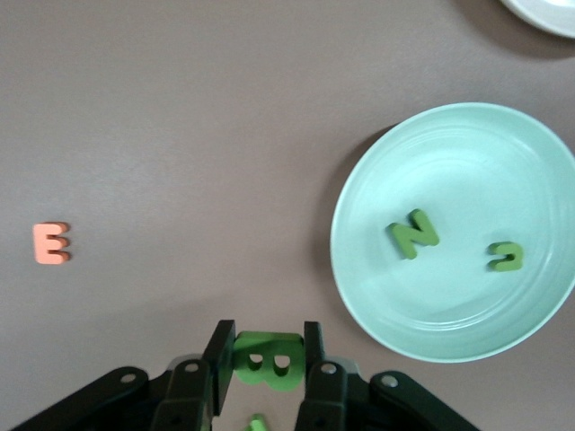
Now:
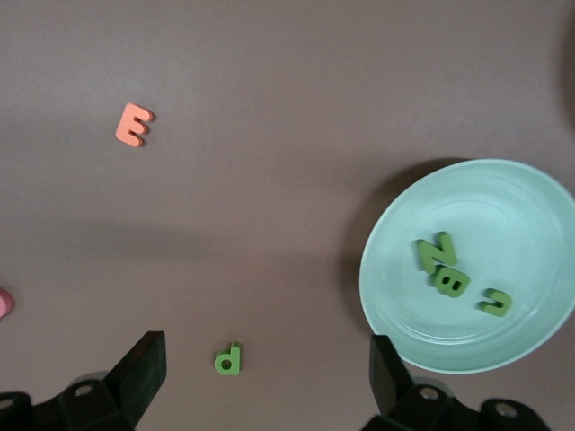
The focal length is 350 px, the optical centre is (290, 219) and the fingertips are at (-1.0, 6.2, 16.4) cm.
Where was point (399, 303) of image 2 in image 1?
[401, 301]
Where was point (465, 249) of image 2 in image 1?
[445, 215]
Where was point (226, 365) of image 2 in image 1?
out of view
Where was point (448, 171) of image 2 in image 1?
[384, 144]
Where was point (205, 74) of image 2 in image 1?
[97, 162]
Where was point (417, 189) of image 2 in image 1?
[361, 175]
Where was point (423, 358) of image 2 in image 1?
[452, 350]
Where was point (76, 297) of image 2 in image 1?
out of view
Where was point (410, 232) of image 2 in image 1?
[377, 220]
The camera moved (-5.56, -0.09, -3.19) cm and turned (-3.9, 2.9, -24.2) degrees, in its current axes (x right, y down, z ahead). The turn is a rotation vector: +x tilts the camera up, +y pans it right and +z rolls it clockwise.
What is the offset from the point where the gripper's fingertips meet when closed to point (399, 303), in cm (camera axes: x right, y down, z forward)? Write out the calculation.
Match in image 1: (401, 301)
Lens distortion: small
Corrected for the turn = (401, 301) rotated by (3.9, -2.9, 24.2) degrees = (344, 309)
Disparity in x = 344 - 399 = -55 px
Pixels from centre = 344 - 290 = 54 px
Depth = (focal length × move right - pixels from centre × move ahead) / disparity = (350 × (-5.56) - 54 × (-3.19)) / (-55) = (-1946 - (-172.26)) / (-55) = -1773.74 / (-55) = 32.2 cm
Right of the camera = (x - centre x) × depth / focal length = (399 - 290) × 32.2 / 350 = 10.0 cm
Down from the camera = (y - centre y) × depth / focal length = (303 - 219) × 32.2 / 350 = 7.7 cm
From the fingertips = (right, down, depth) - fingertips = (10.0, 7.7, 32.2) - (-1.0, 6.2, 16.4) = (11.0, 1.5, 15.8) cm
Would the fingertips close on that exact spot? no
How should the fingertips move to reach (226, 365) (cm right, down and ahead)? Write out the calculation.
Match in image 1: out of view, so can't triangulate
Estimated depth ≈ 34.5 cm
Right of the camera = (x - centre x) × depth / focal length = (226 - 290) × 34.5 / 350 = -6.3 cm
Down from the camera = (y - centre y) × depth / focal length = (365 - 219) × 34.5 / 350 = 14.4 cm
From the fingertips = (right, down, depth) - fingertips = (-6.3, 14.4, 34.5) - (-1.0, 6.2, 16.4) = (-5.3, 8.2, 18.1) cm
Would the fingertips close on that exact spot? no
